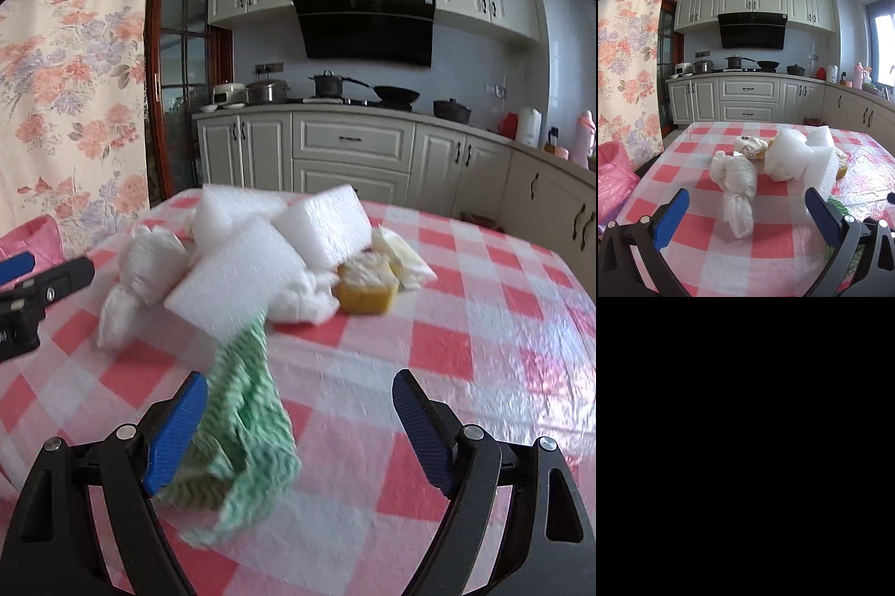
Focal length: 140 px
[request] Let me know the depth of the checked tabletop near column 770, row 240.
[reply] 16 cm
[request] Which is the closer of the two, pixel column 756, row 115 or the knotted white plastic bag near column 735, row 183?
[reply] The knotted white plastic bag near column 735, row 183
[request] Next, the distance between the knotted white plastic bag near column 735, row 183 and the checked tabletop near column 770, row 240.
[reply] 10 cm
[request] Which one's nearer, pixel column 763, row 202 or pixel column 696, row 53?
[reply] Pixel column 763, row 202
